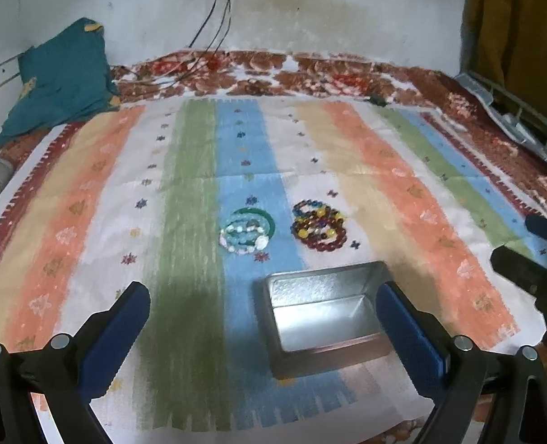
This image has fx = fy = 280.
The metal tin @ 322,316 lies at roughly 316 mm from the camera.
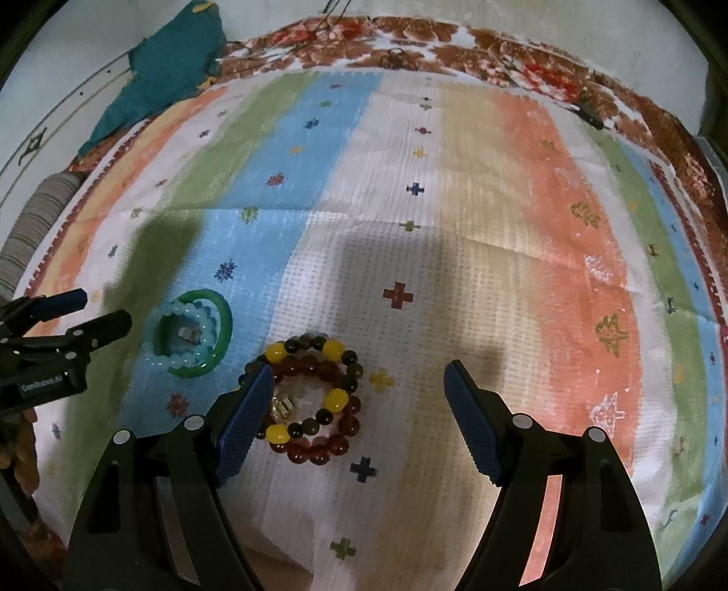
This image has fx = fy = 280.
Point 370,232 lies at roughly 213 mm from the camera.
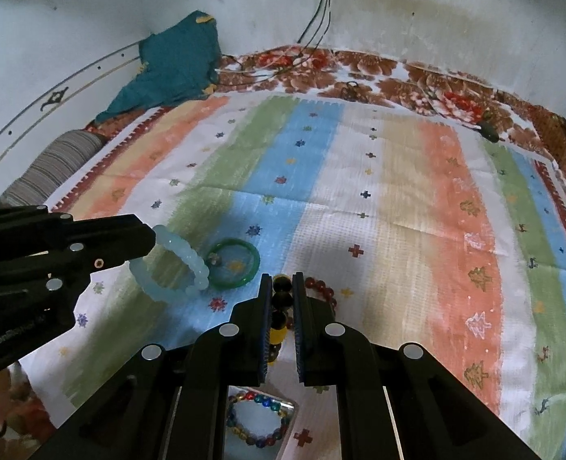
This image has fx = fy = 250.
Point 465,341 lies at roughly 219 mm from the camera.
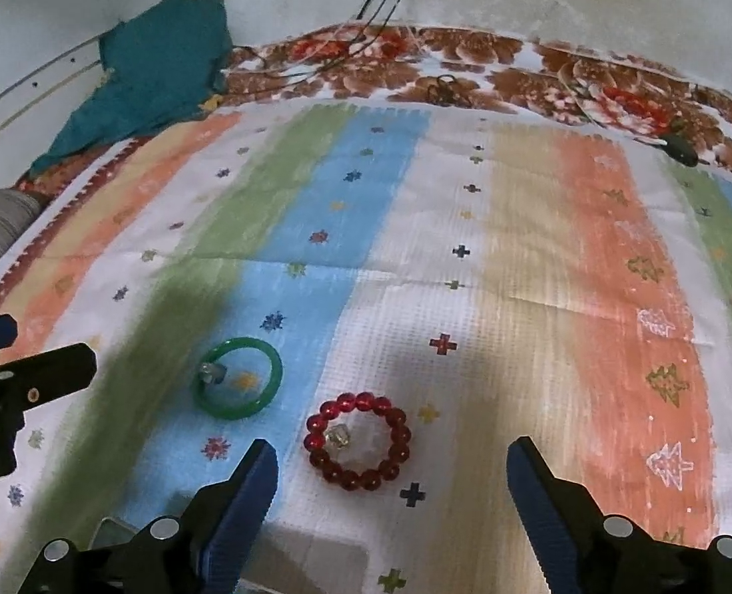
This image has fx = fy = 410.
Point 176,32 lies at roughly 799 mm from the camera.
